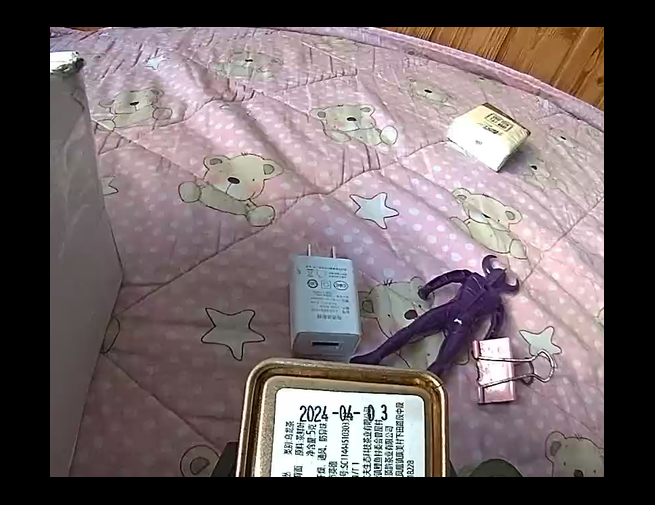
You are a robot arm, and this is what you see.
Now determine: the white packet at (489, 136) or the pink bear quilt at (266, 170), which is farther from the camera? The white packet.
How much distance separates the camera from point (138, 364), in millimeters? About 167 mm.
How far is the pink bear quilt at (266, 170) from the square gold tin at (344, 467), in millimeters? About 213 mm.
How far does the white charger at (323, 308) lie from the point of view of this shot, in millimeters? About 183 mm.
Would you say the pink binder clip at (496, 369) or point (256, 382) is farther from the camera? The pink binder clip at (496, 369).
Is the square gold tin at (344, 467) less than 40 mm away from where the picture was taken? No.
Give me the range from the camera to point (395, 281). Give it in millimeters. About 224 mm.
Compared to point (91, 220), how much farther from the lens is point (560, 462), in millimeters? About 33 mm.
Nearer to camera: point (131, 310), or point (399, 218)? Point (131, 310).
